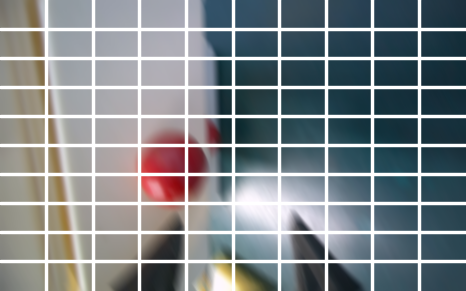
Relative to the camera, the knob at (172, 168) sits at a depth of 92 millimetres.
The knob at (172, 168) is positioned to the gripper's left.
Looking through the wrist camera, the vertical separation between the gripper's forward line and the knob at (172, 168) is 32 millimetres up.
